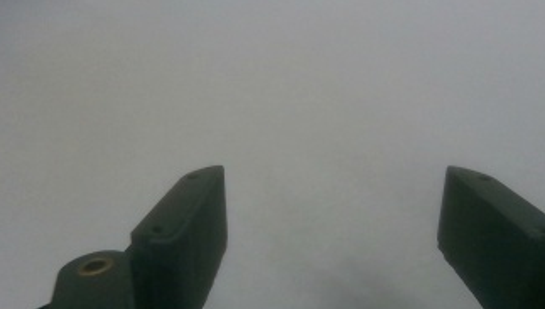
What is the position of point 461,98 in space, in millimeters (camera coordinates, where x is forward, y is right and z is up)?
(202, 108, 32)

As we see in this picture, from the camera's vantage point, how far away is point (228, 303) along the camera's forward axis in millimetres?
145

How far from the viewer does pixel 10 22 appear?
0.945 feet

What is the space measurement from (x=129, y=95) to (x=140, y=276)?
0.179 metres

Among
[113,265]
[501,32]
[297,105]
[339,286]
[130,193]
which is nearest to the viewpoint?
[113,265]

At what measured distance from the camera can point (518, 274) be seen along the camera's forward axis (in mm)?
68

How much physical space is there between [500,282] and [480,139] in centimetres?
13.0

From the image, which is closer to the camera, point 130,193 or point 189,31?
point 130,193

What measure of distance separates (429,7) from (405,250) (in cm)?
19.3

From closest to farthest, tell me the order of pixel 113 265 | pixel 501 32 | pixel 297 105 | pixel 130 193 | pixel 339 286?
pixel 113 265 → pixel 339 286 → pixel 130 193 → pixel 297 105 → pixel 501 32

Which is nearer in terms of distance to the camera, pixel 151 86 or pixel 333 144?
pixel 333 144

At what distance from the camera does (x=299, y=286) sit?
146 mm

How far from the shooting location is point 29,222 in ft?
0.588

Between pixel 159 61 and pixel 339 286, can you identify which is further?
pixel 159 61

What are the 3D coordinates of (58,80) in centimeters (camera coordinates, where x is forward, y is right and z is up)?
(24.2, -13.4, 4.6)

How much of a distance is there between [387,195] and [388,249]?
27mm

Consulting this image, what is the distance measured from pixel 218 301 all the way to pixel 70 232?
7.9 cm

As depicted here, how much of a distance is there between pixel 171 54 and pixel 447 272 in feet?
0.672

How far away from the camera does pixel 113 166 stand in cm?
19.5

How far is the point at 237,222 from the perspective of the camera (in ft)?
0.551

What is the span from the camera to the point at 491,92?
0.204m

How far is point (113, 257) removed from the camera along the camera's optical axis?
0.070m

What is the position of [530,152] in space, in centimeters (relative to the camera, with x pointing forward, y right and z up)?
(17.5, 13.0, 0.1)
